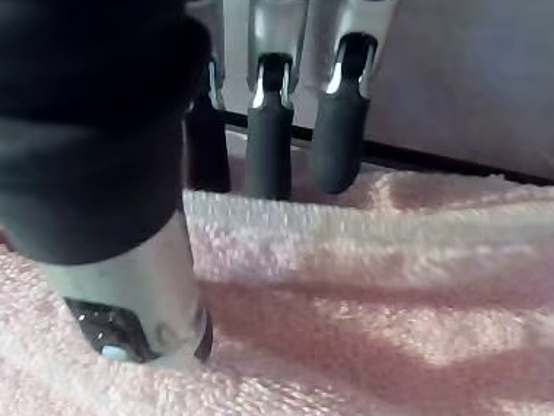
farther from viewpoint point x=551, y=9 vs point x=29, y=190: point x=551, y=9
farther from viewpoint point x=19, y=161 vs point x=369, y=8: point x=369, y=8
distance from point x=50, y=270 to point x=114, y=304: 0.5 inches
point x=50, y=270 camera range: 2.8 inches
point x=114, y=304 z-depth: 3.1 inches
